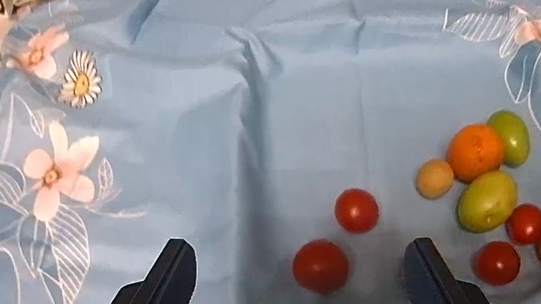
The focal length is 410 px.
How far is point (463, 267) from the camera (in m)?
0.233
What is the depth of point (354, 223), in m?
0.245
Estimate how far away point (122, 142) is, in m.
0.316
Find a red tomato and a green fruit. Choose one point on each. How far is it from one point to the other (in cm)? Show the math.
Red tomato: pixel (322, 266), depth ≈ 21.8 cm
Green fruit: pixel (487, 204), depth ≈ 23.3 cm
Difference in the image plane ≈ 10.8 cm
Depth difference = 23.3 - 21.8 = 1.5 cm
Distance = √(difference in the image plane² + depth difference²) = √(10.8² + 1.5²) = 10.9 cm
